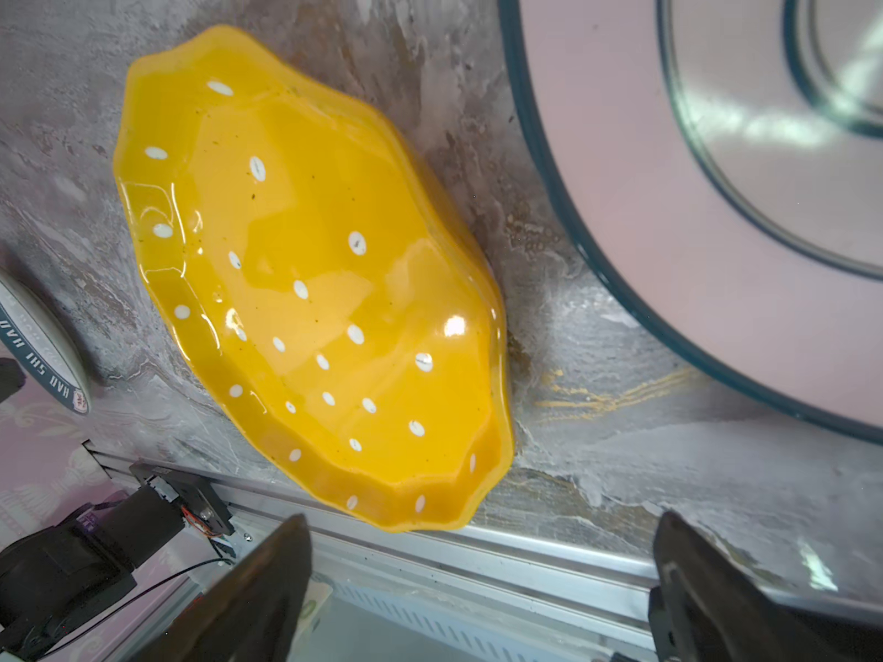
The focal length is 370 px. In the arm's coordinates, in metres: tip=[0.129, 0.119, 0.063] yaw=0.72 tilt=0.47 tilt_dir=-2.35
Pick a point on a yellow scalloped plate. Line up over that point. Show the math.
Yellow scalloped plate: pixel (313, 267)
Going straight down, the gripper lands at: (520, 446)
Gap right in the picture ≈ -0.096 m
Gap up in the picture ≈ 0.036 m
Picture right, in the arm's axes = (cos(yaw), sin(yaw)) = (cos(0.72), sin(0.72)) = (0.752, 0.659)
Picture up, in the arm's axes = (-sin(yaw), cos(yaw)) = (-0.659, 0.752)
Move = gap right × picture right + gap up × picture up = -0.096 × (0.752, 0.659) + 0.036 × (-0.659, 0.752) = (-0.096, -0.036) m
Goal = tip + move = (0.129, 0.119) + (-0.096, -0.036) = (0.033, 0.083) m
Distance to move = √((-0.096)² + (-0.036)²) = 0.103 m
Lined up before moving (within 0.02 m)? 0.103 ≥ 0.02, so no
